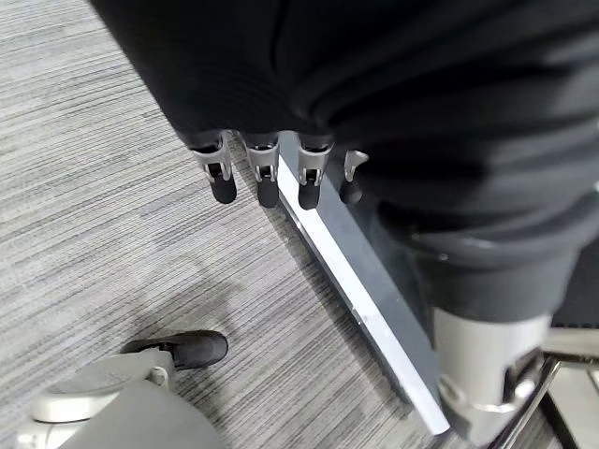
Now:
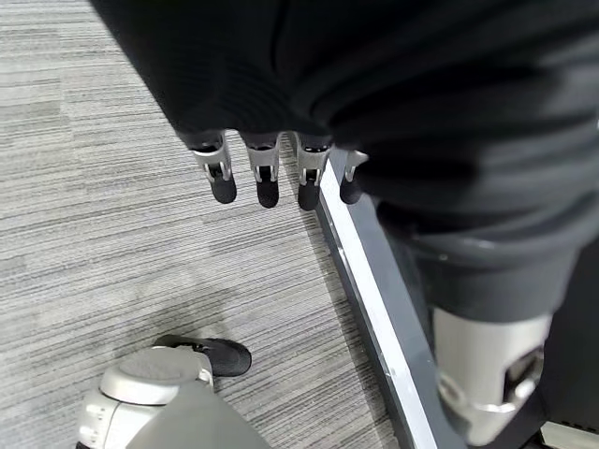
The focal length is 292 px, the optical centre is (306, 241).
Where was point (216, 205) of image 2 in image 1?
[149, 195]
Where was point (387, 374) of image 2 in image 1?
[360, 322]
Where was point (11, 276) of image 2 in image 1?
out of view
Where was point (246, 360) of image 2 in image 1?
[222, 345]
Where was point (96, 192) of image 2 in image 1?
[7, 211]
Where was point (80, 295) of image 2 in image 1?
[23, 324]
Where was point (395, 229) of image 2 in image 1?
on the gripper
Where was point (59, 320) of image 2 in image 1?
[7, 355]
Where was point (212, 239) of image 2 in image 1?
[154, 233]
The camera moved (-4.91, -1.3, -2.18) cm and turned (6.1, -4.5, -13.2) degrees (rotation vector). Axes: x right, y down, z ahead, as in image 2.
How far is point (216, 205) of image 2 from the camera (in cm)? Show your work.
In image 1: (149, 195)
Lens distortion: small
Without the rotation = (149, 195) rotated by (-6.1, 4.5, 13.2) degrees = (190, 197)
Shift in x = 190 − 216 = -26 px
Pixels from centre = 190 − 306 = -116 px
Depth = (focal length × move right − pixels from centre × move ahead) / shift = (292 × (-4.91) − (-116) × (-2.18)) / (-26) = (-1433.72 − 252.88) / (-26) = -1686.6 / (-26) = 64.9 cm
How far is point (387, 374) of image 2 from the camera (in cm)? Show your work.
In image 1: (360, 322)
Lens distortion: small
Without the rotation = (360, 322) rotated by (-6.1, 4.5, 13.2) degrees = (362, 372)
Shift in x = 362 − 387 = -25 px
Pixels from centre = 362 − 306 = 56 px
Depth = (focal length × move right − pixels from centre × move ahead) / shift = (292 × (-4.91) − 56 × (-2.18)) / (-25) = (-1433.72 − (-122.08)) / (-25) = -1311.64 / (-25) = 52.5 cm
